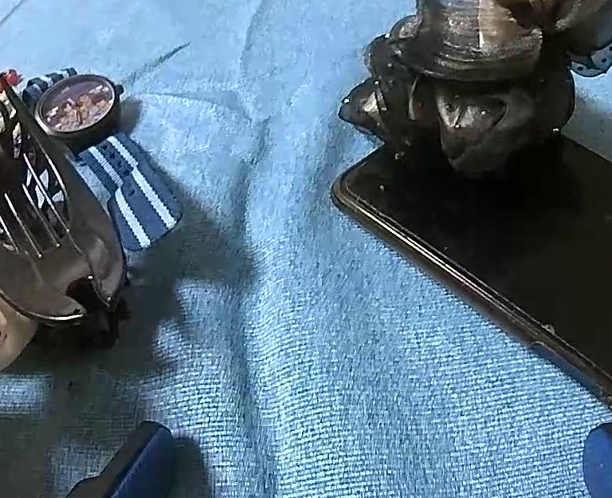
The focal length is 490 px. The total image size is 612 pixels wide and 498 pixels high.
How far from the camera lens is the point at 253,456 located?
109 millimetres

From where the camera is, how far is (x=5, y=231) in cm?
13.1

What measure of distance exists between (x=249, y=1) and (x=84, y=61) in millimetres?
103

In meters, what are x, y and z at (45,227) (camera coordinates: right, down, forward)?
(-0.078, -0.007, 0.131)

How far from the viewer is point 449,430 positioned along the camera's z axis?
10.6cm

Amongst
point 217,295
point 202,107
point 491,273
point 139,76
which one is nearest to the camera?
point 491,273

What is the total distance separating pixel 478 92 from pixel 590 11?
0.132 ft

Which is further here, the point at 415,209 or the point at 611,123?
the point at 611,123

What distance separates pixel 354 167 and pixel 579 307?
0.080 meters

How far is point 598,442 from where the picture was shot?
0.089 metres

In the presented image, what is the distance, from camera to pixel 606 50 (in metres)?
0.118

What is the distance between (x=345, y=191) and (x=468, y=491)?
0.300 feet

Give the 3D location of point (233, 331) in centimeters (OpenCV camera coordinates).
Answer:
(-2.0, 2.2, 13.1)

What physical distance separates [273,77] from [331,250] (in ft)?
0.330

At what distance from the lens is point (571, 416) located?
0.335 ft

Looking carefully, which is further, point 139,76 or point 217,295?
point 139,76

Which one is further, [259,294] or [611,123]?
[611,123]

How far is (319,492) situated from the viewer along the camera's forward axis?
0.334ft

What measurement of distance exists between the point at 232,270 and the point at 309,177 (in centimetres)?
4.2

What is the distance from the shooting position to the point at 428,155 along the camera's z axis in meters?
0.139

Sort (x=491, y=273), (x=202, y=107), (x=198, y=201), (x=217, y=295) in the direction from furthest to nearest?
1. (x=202, y=107)
2. (x=198, y=201)
3. (x=217, y=295)
4. (x=491, y=273)

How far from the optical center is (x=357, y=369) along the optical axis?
11.9cm

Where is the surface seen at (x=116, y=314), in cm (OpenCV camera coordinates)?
(-5.6, 1.8, 13.5)
